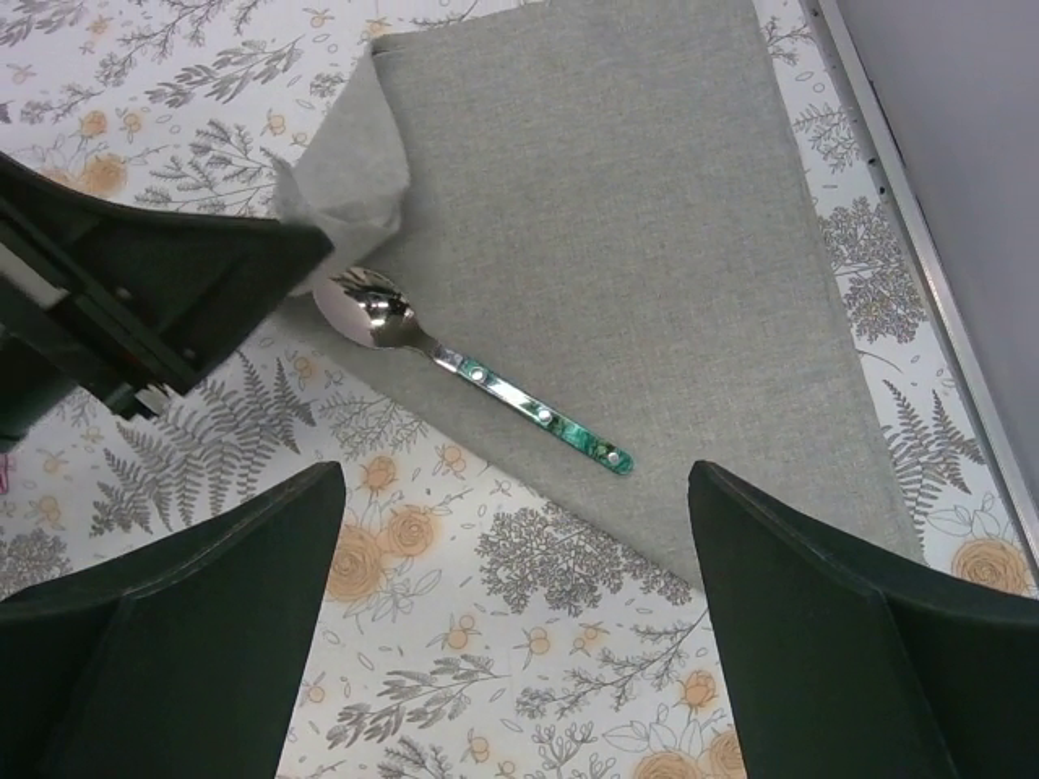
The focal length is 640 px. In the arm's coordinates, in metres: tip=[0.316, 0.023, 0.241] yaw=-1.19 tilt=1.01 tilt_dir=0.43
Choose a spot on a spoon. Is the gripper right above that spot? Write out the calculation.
Spoon: at (362, 304)
Going straight down, the gripper lands at: (550, 482)
Error right in the image ≈ -0.107 m
Error up in the image ≈ 0.101 m
Image right, in the arm's axes = (cos(yaw), sin(yaw)) = (cos(-1.19), sin(-1.19)) = (0.372, -0.928)
Image up, in the arm's axes = (-sin(yaw), cos(yaw)) = (0.928, 0.372)
Move = error right · image right + error up · image up = -0.107 · (0.372, -0.928) + 0.101 · (0.928, 0.372) = (0.054, 0.137) m
Target = tip + move = (0.316, 0.023) + (0.054, 0.137) = (0.370, 0.160) m
Distance to move = √(0.054² + 0.137²) = 0.147 m
Lined up (within 0.02 m)? 0.147 ≥ 0.02, so no
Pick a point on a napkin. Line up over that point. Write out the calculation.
Napkin: at (607, 239)
Going straight down, the gripper lands at: (550, 482)
Error right in the image ≈ 0.035 m
Error up in the image ≈ 0.147 m
Image right, in the arm's axes = (cos(yaw), sin(yaw)) = (cos(-1.19), sin(-1.19)) = (0.372, -0.928)
Image up, in the arm's axes = (-sin(yaw), cos(yaw)) = (0.928, 0.372)
Move = error right · image right + error up · image up = 0.035 · (0.372, -0.928) + 0.147 · (0.928, 0.372) = (0.149, 0.022) m
Target = tip + move = (0.316, 0.023) + (0.149, 0.022) = (0.465, 0.045) m
Distance to move = √(0.149² + 0.022²) = 0.151 m
Lined up before moving (within 0.02 m)? 0.151 ≥ 0.02, so no
